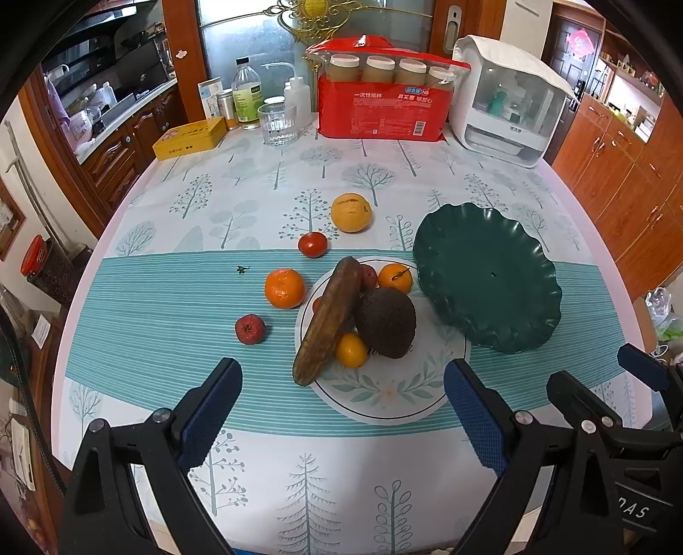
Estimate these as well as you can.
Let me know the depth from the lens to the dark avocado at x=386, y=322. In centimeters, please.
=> 24.0 cm, roughly.
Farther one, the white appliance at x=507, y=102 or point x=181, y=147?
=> Point x=181, y=147 is the farther one.
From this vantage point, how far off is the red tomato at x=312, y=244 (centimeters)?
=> Close to 32.0 cm.
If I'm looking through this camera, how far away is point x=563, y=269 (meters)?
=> Around 0.343 m.
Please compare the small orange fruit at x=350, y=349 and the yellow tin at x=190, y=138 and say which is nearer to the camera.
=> It looks like the small orange fruit is nearer.
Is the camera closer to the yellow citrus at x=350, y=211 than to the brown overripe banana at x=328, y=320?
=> no
